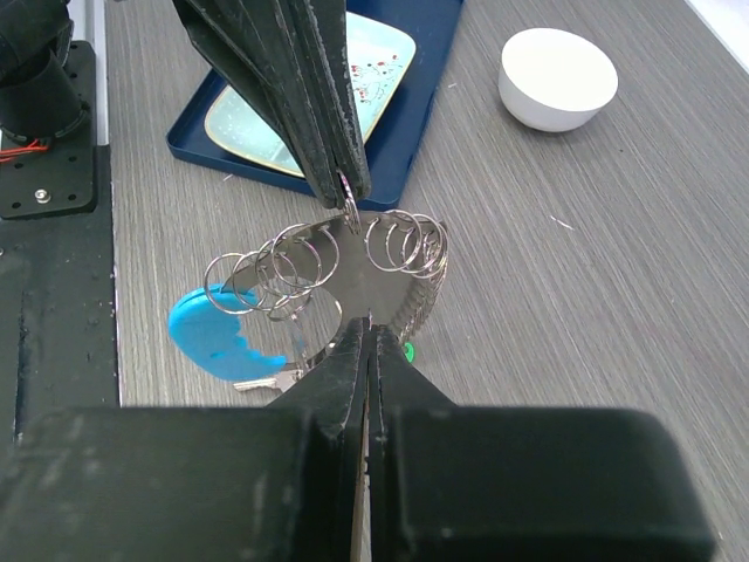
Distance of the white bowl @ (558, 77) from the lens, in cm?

45.6 cm

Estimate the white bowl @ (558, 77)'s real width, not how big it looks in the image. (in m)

0.110 m

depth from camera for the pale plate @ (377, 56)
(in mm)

463 mm

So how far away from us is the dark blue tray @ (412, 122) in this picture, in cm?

44.0 cm

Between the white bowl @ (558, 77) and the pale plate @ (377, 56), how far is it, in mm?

183 mm

